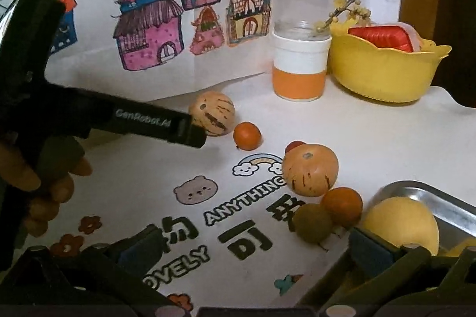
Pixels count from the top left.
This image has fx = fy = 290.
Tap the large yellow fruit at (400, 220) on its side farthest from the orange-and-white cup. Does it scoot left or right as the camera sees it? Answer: Left.
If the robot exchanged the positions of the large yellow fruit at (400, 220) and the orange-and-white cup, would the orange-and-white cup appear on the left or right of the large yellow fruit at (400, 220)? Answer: Right.
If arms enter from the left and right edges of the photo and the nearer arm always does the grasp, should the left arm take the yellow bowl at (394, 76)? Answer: No.
